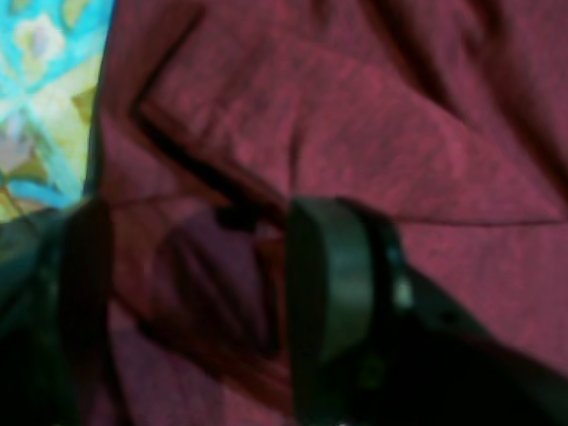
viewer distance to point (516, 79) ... 18.5cm
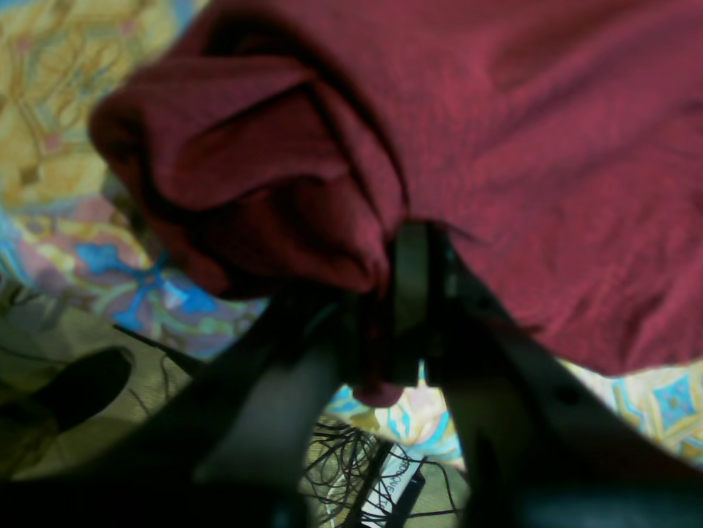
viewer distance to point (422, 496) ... 95.7cm
